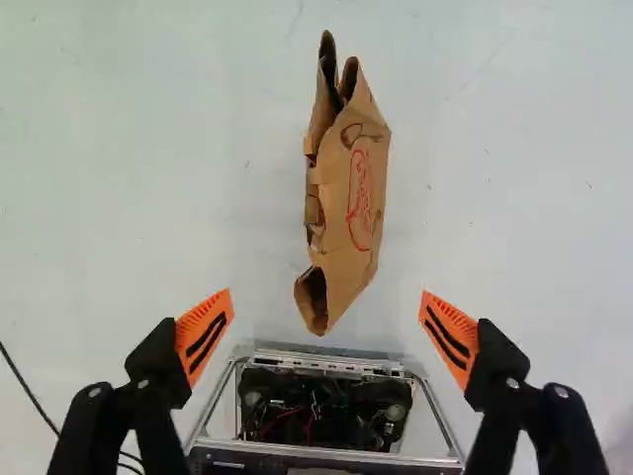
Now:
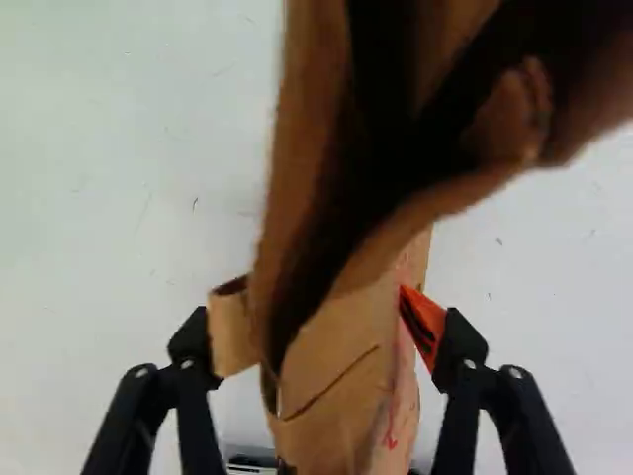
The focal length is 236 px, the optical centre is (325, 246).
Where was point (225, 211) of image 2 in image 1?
[264, 169]
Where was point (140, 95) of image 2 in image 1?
[220, 101]
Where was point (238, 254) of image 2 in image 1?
[271, 196]
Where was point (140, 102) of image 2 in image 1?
[219, 105]
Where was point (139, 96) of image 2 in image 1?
[219, 102]
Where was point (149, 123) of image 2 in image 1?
[224, 117]
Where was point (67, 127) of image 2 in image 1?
[174, 118]
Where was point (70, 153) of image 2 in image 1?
[174, 134]
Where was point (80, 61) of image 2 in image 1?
[185, 81]
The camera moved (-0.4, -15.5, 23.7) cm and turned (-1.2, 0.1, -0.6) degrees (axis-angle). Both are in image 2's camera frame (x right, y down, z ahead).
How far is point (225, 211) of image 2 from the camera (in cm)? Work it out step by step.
In image 1: (264, 169)
Lens distortion: small
Without the rotation = (264, 169) rotated by (1.2, -0.1, 0.6) degrees = (264, 163)
Shift in y = 163 - 211 = -48 px
Pixels from centre = 163 - 246 = -83 px
Depth = (focal length · move down - pixels from centre · move ahead) / shift = (236 · (-15.5) - (-83) · 23.7) / (-48) = (-3658 - (-1967.1)) / (-48) = -1690.9 / (-48) = 35.2 cm
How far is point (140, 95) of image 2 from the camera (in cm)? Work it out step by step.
In image 1: (220, 101)
Lens distortion: small
Without the rotation = (220, 101) rotated by (1.2, -0.1, 0.6) degrees = (220, 93)
Shift in x = 220 - 140 = 80 px
Pixels from centre = 220 - 325 = -105 px
Depth = (focal length · move right - pixels from centre · move ahead) / shift = (236 · (-0.4) - (-105) · 23.7) / 80 = (-94.4 - (-2488.5)) / 80 = 2394.1 / 80 = 29.9 cm
